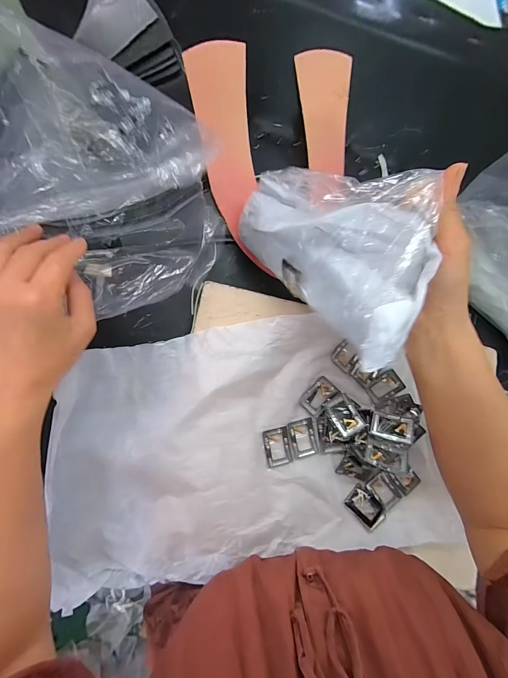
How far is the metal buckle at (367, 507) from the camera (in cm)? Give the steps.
Opposite edges: (351, 490), (381, 522)
Actual size ≈ 5.0 cm
Size in pixels = √((381 - 351)² + (522 - 490)²) = 44 px
Focal length ≈ 300 px
Depth = focal length × actual size / size in pixels = 300 × 5.0 / 44 = 34.1 cm
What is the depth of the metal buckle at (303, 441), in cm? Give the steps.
Opposite edges: (297, 420), (307, 457)
Actual size ≈ 4.3 cm
Size in pixels = √((307 - 297)² + (457 - 420)²) = 38 px
Depth = focal length × actual size / size in pixels = 300 × 4.3 / 38 = 33.9 cm
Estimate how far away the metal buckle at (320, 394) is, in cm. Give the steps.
Opposite edges: (331, 382), (305, 410)
Actual size ≈ 4.4 cm
Size in pixels = √((331 - 305)² + (410 - 382)²) = 38 px
Depth = focal length × actual size / size in pixels = 300 × 4.4 / 38 = 34.7 cm
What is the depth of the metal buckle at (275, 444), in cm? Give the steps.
Opposite edges: (273, 428), (281, 466)
Actual size ≈ 4.3 cm
Size in pixels = √((281 - 273)² + (466 - 428)²) = 39 px
Depth = focal length × actual size / size in pixels = 300 × 4.3 / 39 = 33.1 cm
